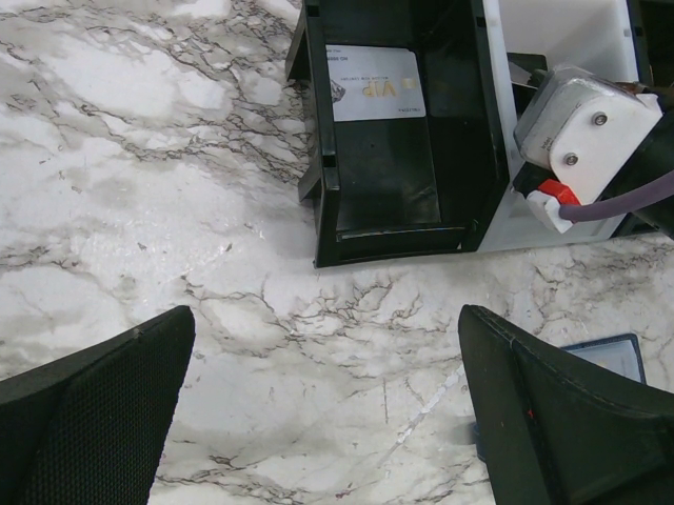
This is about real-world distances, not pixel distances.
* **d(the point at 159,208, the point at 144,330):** 209 mm
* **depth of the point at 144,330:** 117 mm
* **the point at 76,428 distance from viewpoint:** 84 mm
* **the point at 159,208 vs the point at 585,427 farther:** the point at 159,208
